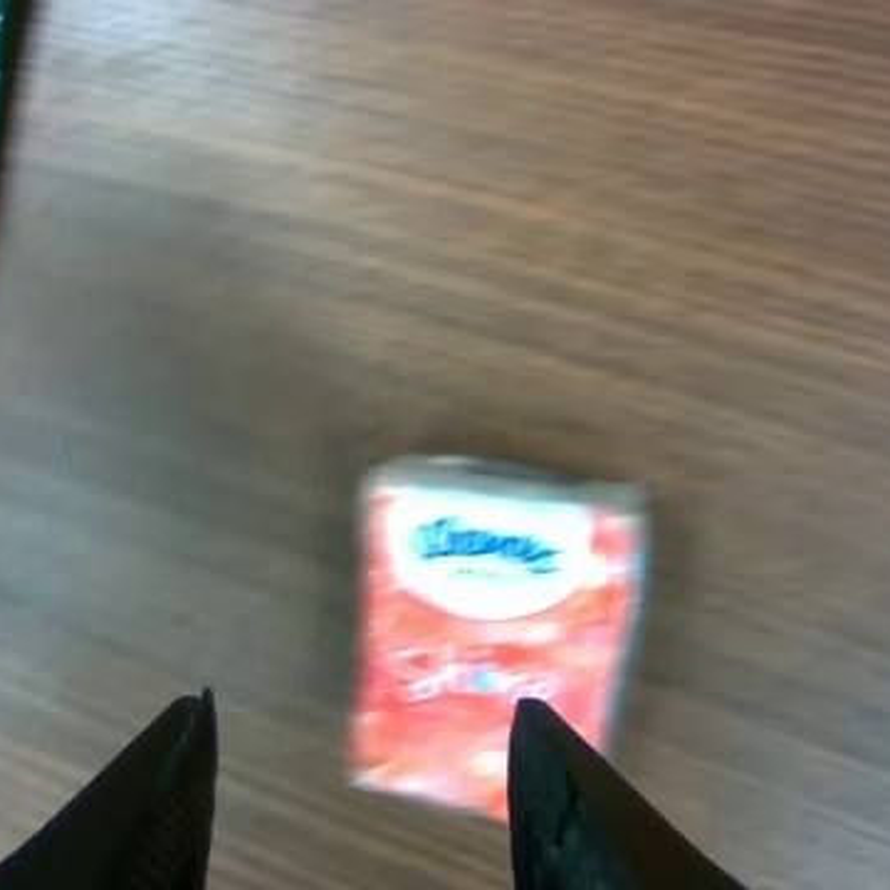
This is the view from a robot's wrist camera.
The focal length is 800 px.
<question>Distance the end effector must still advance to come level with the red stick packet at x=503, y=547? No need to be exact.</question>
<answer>approximately 6 centimeters</answer>
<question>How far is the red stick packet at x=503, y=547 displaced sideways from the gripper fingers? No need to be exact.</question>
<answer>right: 3 centimeters</answer>
